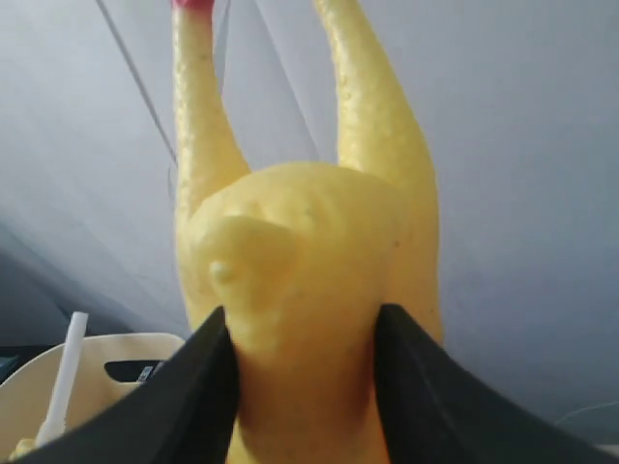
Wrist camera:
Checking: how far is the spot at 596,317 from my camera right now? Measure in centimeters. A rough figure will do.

42

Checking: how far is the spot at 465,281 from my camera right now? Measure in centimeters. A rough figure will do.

44

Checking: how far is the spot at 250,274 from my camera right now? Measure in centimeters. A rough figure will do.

10

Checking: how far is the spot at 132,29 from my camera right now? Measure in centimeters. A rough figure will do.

40

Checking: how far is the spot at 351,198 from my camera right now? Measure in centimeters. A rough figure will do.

11

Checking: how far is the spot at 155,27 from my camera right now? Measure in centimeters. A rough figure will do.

40

